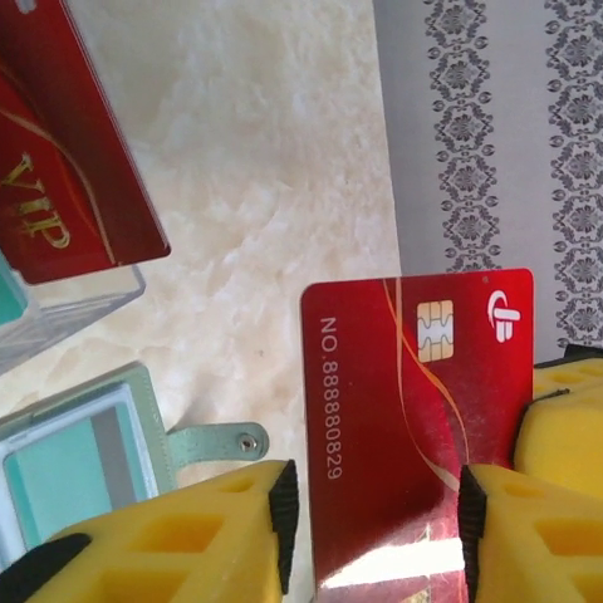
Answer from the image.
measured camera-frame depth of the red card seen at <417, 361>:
88 mm
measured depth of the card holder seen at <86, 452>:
211 mm
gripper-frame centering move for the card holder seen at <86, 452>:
left by 126 mm, then down by 78 mm
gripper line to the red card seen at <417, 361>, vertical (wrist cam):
up by 24 mm
